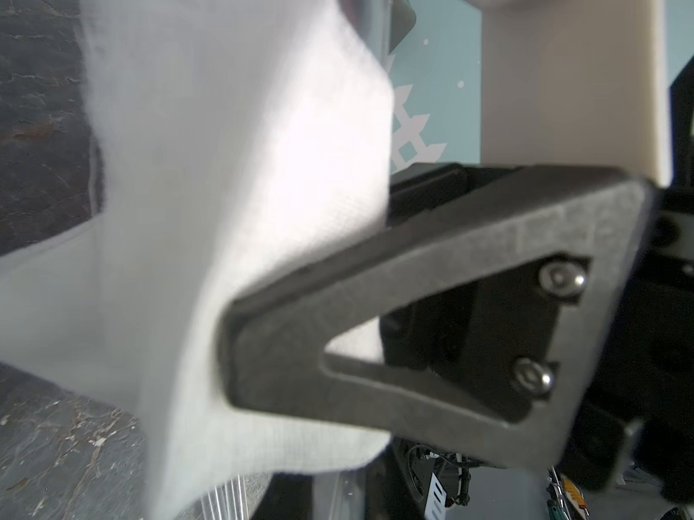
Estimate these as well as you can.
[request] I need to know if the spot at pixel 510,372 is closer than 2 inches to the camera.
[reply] no
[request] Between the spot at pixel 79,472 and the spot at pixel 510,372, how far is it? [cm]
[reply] 23.8 centimetres
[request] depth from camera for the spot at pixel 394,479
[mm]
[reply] 65 millimetres
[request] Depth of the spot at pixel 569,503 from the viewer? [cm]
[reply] 64.7 centimetres
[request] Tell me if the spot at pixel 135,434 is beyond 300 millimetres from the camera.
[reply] no
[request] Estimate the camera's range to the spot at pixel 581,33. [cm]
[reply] 7.4 centimetres
